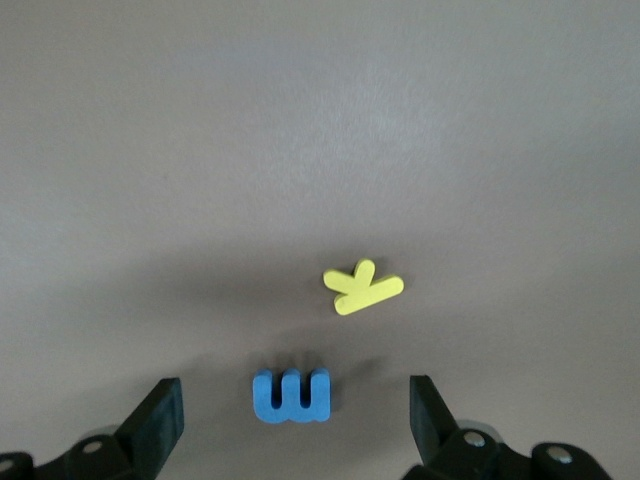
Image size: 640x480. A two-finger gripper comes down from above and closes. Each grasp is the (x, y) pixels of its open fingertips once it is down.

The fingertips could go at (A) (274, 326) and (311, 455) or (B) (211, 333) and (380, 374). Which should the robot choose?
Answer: A

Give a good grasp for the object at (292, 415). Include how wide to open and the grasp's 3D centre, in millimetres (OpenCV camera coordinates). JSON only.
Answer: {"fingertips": [[239, 401], [345, 390]], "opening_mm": 52, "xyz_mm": [-14, 76, 190]}

